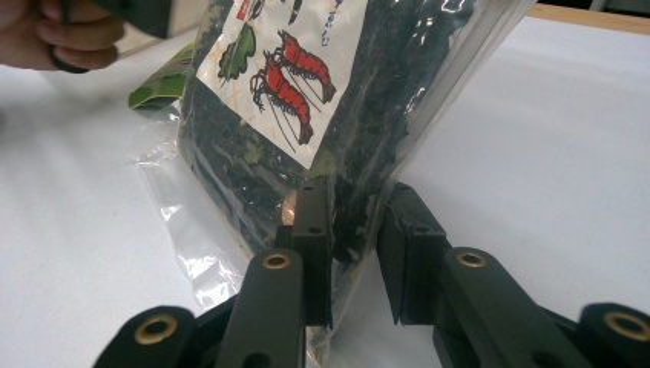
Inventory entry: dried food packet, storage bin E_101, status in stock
Please determine how far apart the point at (170,80) and the point at (82,224) are. In inches, please. About 4.7in
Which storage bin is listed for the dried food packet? Bin E_101
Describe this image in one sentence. A black gripper is at a clear plastic bag of dark dried food with a shrimp picture on its label, over a white table, with a person's hand at the upper left.
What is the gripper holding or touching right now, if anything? The gripper's jaws are on the lower part of the clear plastic bag.
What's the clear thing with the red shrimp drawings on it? It's a clear plastic bag of dark, dried-looking food.
